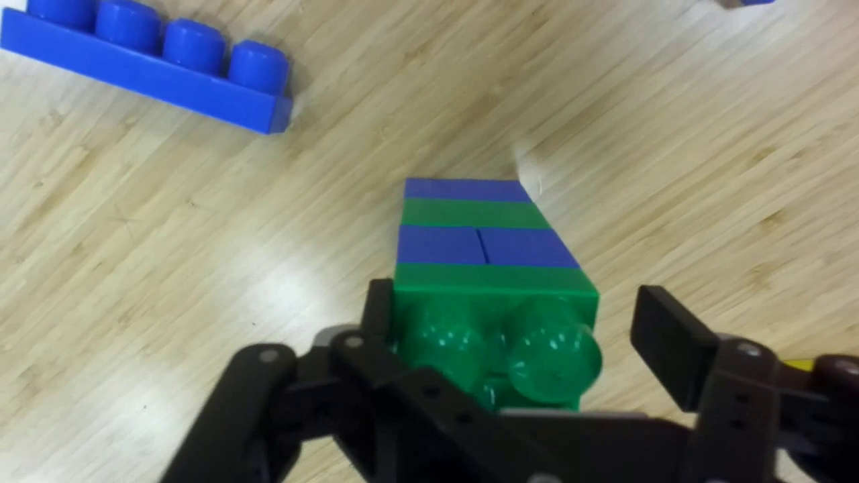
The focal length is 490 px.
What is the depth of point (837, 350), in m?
0.31
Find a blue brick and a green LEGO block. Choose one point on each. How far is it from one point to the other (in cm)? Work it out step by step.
Blue brick: pixel (514, 247), depth ≈ 17.7 cm
Green LEGO block: pixel (425, 212), depth ≈ 21.0 cm
Offset across the image ≈ 3.6 cm
Depth offset = 21.0 − 17.7 = 3.3 cm
Straight-line distance = √(offset across the image² + depth offset²) = √(3.6² + 3.3²) = 4.9 cm
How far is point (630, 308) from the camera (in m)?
0.30
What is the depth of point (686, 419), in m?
0.33
